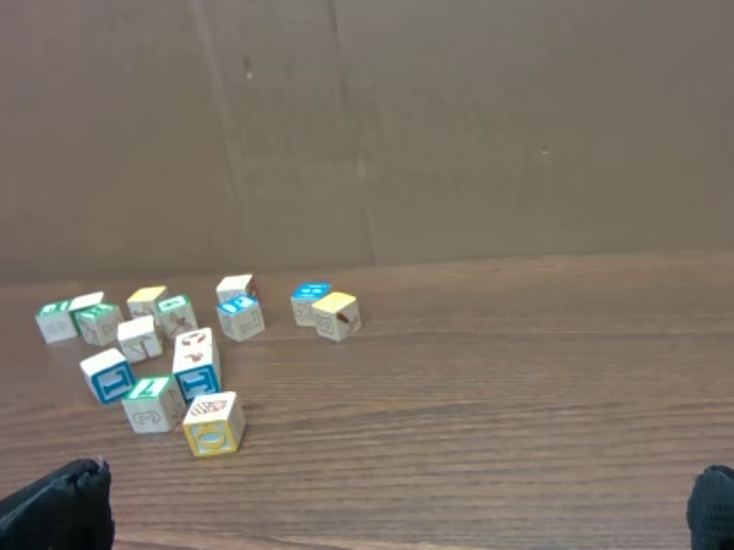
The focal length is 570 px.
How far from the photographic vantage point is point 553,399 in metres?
0.389

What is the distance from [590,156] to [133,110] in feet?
1.610

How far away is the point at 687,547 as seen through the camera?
0.267m

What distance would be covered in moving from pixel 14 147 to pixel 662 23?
2.371 feet

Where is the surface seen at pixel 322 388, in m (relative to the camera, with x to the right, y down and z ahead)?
(-0.034, 0.089, 0.450)

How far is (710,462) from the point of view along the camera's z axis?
0.311 metres

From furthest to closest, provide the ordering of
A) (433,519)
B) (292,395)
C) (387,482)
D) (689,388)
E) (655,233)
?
1. (655,233)
2. (292,395)
3. (689,388)
4. (387,482)
5. (433,519)

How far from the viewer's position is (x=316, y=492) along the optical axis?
1.148ft

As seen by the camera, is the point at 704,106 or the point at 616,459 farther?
the point at 704,106

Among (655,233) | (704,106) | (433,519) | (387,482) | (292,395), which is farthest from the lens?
(655,233)

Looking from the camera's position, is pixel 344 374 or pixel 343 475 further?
pixel 344 374

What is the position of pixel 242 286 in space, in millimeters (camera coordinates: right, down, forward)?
(-122, 12, 582)

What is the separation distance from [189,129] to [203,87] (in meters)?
0.051

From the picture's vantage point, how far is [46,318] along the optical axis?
1.958 ft

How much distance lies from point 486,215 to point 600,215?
0.118 metres

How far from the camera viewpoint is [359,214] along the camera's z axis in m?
0.638

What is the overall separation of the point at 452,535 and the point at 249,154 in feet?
1.528

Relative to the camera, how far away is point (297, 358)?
0.499 metres

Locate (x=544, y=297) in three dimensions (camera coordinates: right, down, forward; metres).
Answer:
(0.167, 0.021, 0.524)

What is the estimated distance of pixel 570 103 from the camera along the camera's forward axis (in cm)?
53.4

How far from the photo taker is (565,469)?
0.328 metres

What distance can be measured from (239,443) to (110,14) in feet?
1.541

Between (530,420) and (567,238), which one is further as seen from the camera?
(567,238)
